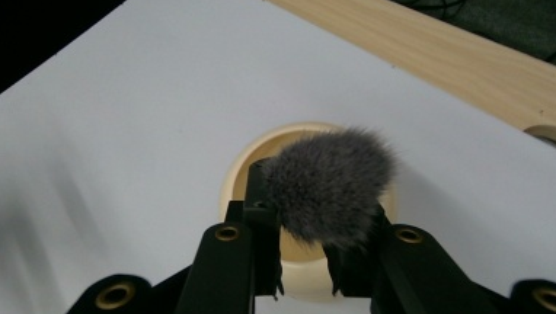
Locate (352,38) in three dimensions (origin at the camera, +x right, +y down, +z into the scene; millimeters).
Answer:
(90, -143, 384)

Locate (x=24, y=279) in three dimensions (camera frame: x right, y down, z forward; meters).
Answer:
(-0.251, 0.122, 0.301)

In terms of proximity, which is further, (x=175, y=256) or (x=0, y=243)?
(x=0, y=243)

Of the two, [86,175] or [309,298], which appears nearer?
[309,298]

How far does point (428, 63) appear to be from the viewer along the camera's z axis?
347mm

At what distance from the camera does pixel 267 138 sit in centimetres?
19.8

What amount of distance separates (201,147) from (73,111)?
0.204 meters

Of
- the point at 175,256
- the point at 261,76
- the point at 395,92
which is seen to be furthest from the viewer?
the point at 261,76

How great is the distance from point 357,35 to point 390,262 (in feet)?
1.209

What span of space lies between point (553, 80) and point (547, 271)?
0.635 feet

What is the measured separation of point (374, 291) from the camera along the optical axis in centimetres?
7.4

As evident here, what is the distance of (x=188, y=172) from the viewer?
317mm

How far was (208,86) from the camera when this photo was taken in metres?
0.365

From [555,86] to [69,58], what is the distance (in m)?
0.590

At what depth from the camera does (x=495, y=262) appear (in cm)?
22.5

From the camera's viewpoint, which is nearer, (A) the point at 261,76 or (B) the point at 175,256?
(B) the point at 175,256

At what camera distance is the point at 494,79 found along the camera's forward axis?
322mm

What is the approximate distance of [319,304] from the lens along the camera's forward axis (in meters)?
0.236

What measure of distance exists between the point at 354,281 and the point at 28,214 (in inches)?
15.54

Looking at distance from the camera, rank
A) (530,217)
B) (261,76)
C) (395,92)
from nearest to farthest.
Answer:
(530,217), (395,92), (261,76)

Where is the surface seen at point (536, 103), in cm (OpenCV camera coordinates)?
(24.1, -5.0, 30.2)

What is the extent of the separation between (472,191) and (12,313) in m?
0.423

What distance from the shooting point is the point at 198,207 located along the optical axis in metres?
0.296
